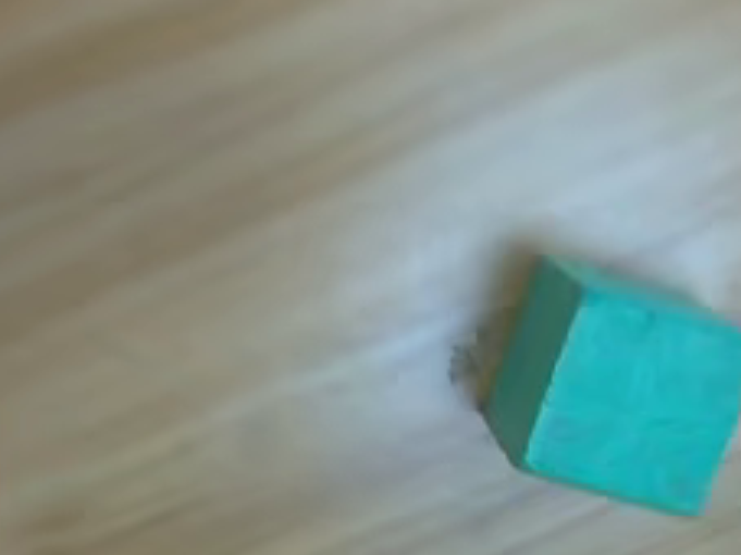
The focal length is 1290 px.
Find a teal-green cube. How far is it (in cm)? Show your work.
Location: (615, 393)
Endpoints: (583, 488), (656, 293)
Apparent size = sqrt((656 - 583)^2 + (488 - 293)^2) = 208 px
Physical size ≈ 4.2 cm
Depth = focal length * physical size / apparent size = 1290 * 4.2 / 208 = 26.0 cm
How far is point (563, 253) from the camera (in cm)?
29.1
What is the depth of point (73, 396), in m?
0.296
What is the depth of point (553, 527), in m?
0.307
